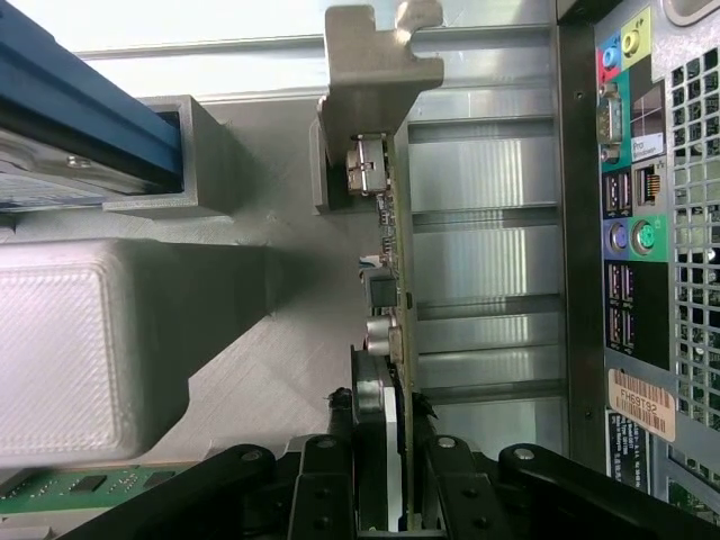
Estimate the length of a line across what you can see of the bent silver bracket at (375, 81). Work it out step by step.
True size ≈ 1.8 cm
Endpoints: (330, 83), (442, 79)
Size in pixels = √((442 − 330)² + (83 − 79)²) = 112 px
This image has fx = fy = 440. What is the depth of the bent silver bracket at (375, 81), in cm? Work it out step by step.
Depth = focal length × true size / size in pixels = 440 × 1.8 / 112 = 7.1 cm
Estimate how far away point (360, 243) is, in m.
0.194
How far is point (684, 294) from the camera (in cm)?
14.0
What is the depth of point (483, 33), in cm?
19.3
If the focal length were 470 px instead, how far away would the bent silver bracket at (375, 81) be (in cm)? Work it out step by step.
Depth = focal length × true size / size in pixels = 470 × 1.8 / 112 = 7.6 cm
